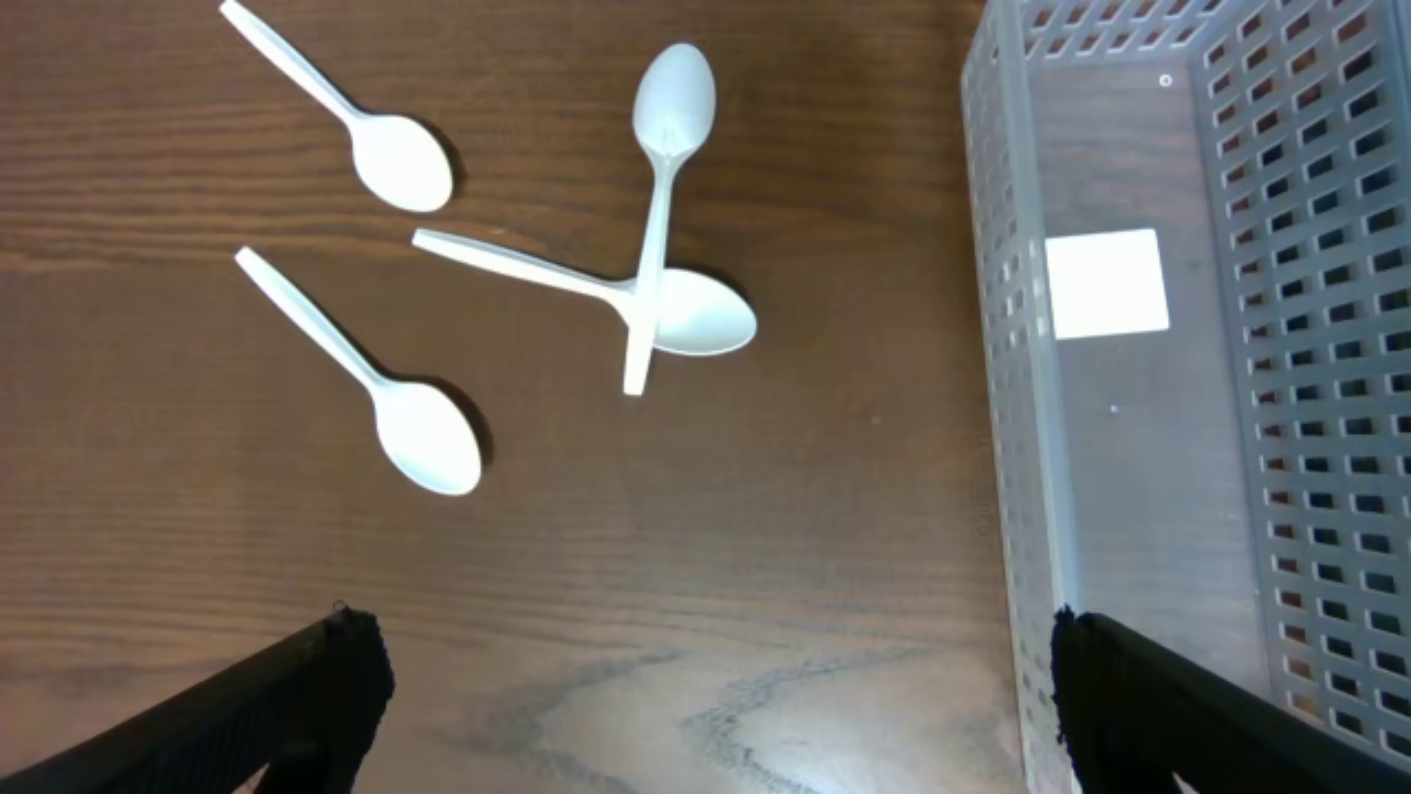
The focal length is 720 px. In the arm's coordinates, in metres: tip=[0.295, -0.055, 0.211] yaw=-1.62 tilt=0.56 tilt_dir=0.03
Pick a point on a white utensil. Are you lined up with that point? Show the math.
White utensil: at (424, 428)
Where the gripper would land: (732, 527)
Offset right in the picture ≈ -0.138 m
Offset up in the picture ≈ 0.041 m
Picture right, in the arm's axes = (cos(yaw), sin(yaw)) = (cos(-1.62), sin(-1.62)) = (-0.049, -0.999)
Picture up, in the arm's axes = (-sin(yaw), cos(yaw)) = (0.999, -0.049)
Move = offset right × picture right + offset up × picture up = -0.138 × (-0.049, -0.999) + 0.041 × (0.999, -0.049) = (0.048, 0.136) m
Goal = tip + move = (0.295, -0.055) + (0.048, 0.136) = (0.343, 0.081) m
Length of the move = √(0.048² + 0.136²) = 0.144 m
Lined up (within 0.02 m)? 0.144 ≥ 0.02, so no
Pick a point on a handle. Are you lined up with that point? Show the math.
Handle: at (292, 301)
Where the gripper would land: (732, 527)
Offset right in the picture ≈ -0.209 m
Offset up in the picture ≈ 0.102 m
Picture right, in the arm's axes = (cos(yaw), sin(yaw)) = (cos(-1.62), sin(-1.62)) = (-0.049, -0.999)
Picture up, in the arm's axes = (-sin(yaw), cos(yaw)) = (0.999, -0.049)
Move = offset right × picture right + offset up × picture up = -0.209 × (-0.049, -0.999) + 0.102 × (0.999, -0.049) = (0.112, 0.204) m
Goal = tip + move = (0.295, -0.055) + (0.112, 0.204) = (0.407, 0.149) m
Length of the move = √(0.112² + 0.204²) = 0.233 m
Lined up (within 0.02 m)? 0.233 ≥ 0.02, so no
